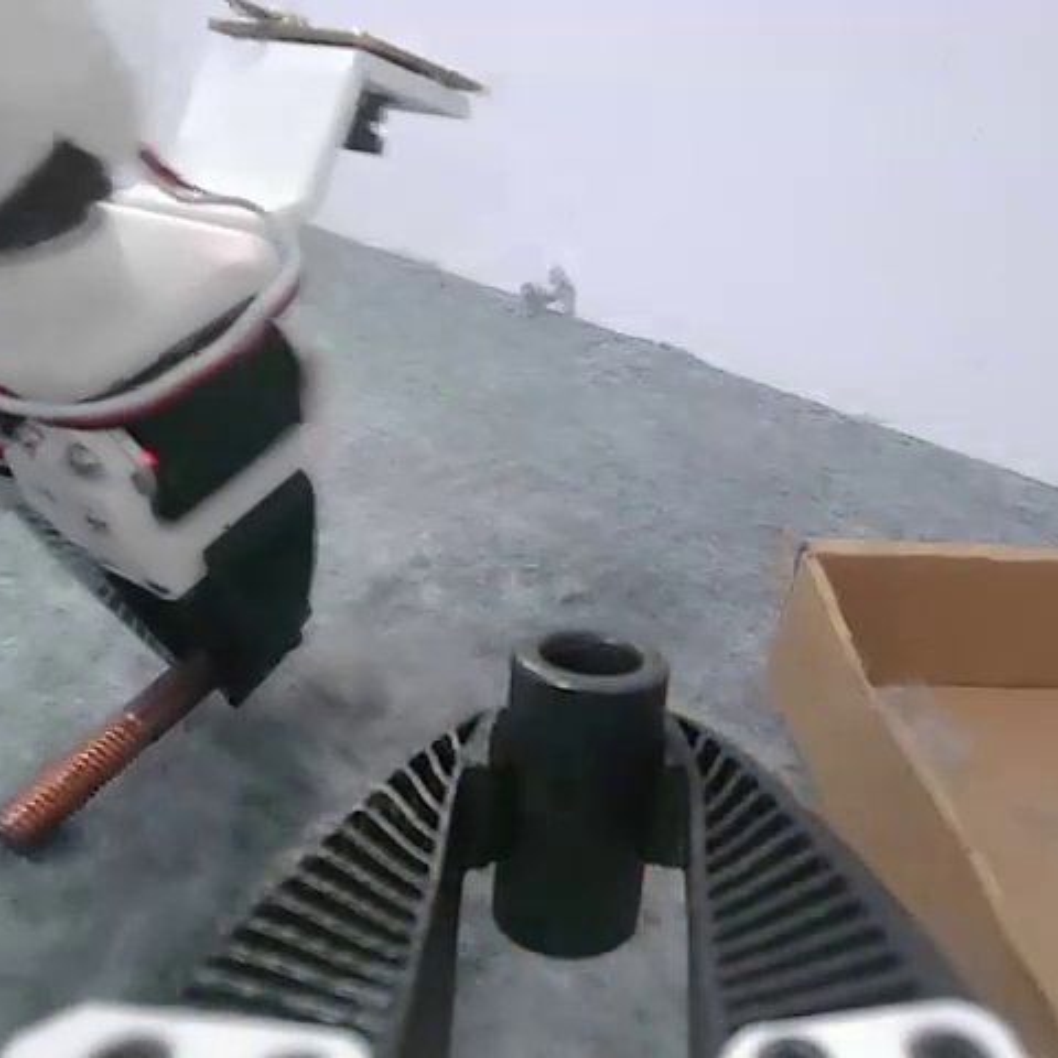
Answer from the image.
1. What width must the gripper clear to close on the black sleeve at pixel column 580, row 814, in centimeters?
around 2.0 cm
2. Determine the length of the black sleeve at pixel column 580, row 814. Report lengths in centimeters.
around 3.7 cm
3. Camera-to-black sleeve at pixel column 580, row 814 range, in centimeters?
around 11.1 cm
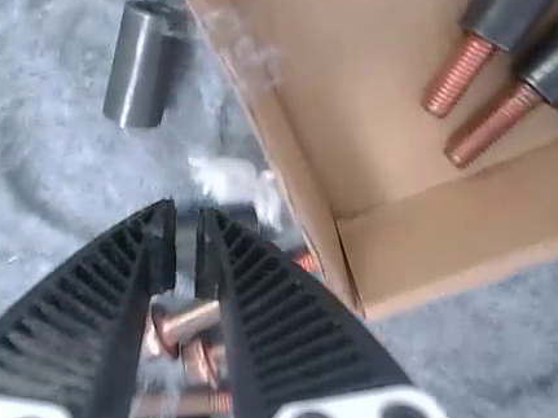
4. What width must the gripper clear to close on the sleeve at pixel column 144, row 64, in centimeters?
around 1.9 cm
5. Determine the length of the sleeve at pixel column 144, row 64. Report lengths in centimeters.
around 3.7 cm
6. Camera-to-sleeve at pixel column 144, row 64 range, in centimeters?
around 16.5 cm
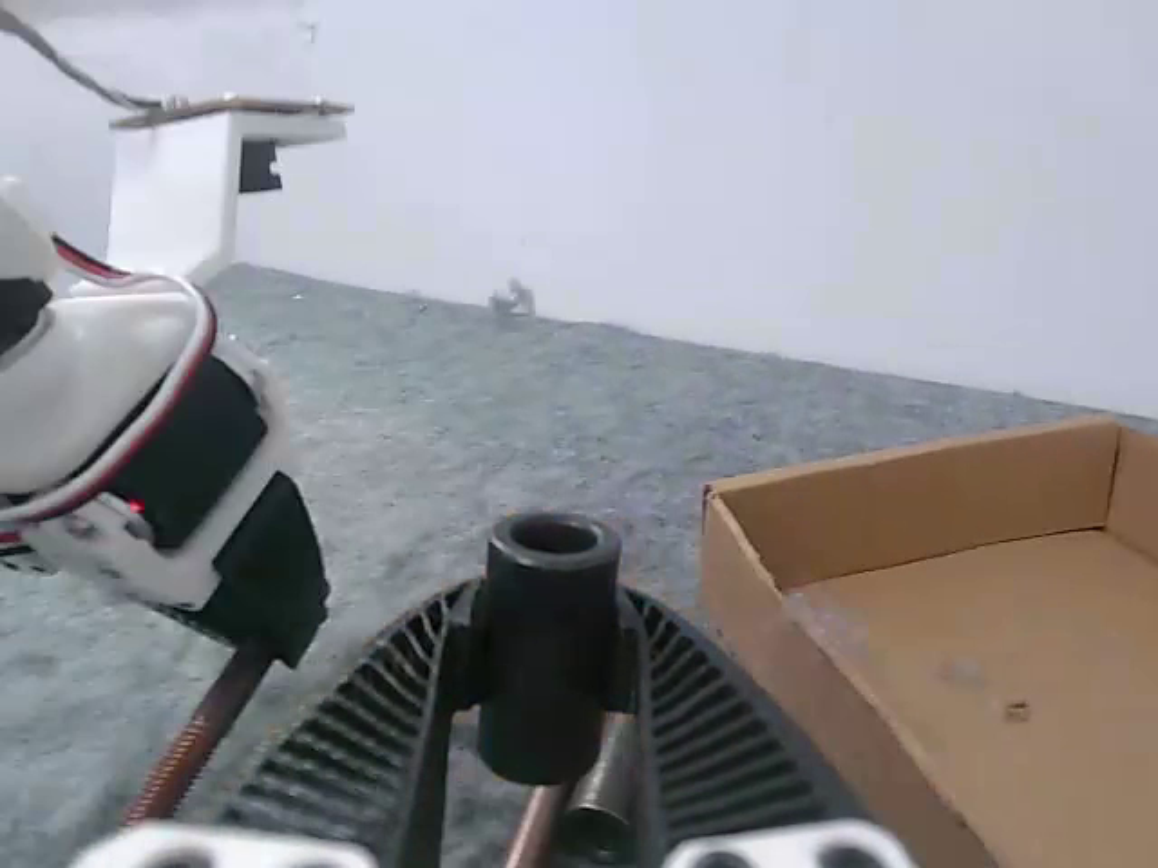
7. Camera-to-sleeve at pixel column 543, row 671 range, in centimeters?
around 10.8 cm
